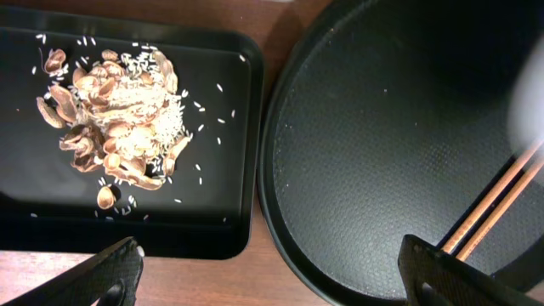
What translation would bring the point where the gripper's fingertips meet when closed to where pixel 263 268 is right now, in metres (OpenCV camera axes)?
(-0.008, 0.088, 0.198)

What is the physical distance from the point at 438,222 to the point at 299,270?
157mm

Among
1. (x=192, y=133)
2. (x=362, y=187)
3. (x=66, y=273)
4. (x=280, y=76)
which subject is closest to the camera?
(x=66, y=273)

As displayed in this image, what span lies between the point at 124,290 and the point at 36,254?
271 millimetres

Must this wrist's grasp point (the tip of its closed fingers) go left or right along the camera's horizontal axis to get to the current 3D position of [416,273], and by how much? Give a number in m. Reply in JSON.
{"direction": "right", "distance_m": 0.046}

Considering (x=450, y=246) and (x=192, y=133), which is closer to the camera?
(x=192, y=133)

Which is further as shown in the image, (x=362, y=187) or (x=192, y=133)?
(x=362, y=187)

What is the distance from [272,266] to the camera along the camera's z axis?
293 millimetres

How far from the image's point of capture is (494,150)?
27.7 cm

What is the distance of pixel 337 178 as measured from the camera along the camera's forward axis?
0.272 meters

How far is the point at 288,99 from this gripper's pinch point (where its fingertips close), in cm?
17.5

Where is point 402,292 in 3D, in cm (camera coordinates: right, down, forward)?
(14.7, 15.7, 31.0)

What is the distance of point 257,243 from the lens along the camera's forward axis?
286mm

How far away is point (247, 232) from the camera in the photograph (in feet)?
0.812

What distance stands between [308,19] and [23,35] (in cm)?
23.5

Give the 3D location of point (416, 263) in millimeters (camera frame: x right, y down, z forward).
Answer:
(45, 34, 85)

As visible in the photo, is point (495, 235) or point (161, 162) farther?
point (495, 235)

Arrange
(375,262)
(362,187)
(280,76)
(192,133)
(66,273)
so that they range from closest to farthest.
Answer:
(66,273), (280,76), (192,133), (362,187), (375,262)

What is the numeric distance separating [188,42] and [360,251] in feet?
0.867

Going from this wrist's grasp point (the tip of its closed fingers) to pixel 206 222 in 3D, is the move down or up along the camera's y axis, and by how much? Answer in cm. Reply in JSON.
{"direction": "down", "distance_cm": 3.4}

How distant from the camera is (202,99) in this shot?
0.805ft

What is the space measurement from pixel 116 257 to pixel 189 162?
0.182 meters

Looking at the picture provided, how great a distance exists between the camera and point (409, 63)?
25.0 cm

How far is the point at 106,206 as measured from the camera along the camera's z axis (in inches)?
10.12

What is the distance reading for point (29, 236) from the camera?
0.787 ft

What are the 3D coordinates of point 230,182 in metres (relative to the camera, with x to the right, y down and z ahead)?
(-0.040, 0.027, 0.265)

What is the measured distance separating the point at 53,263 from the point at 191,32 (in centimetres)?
26.5
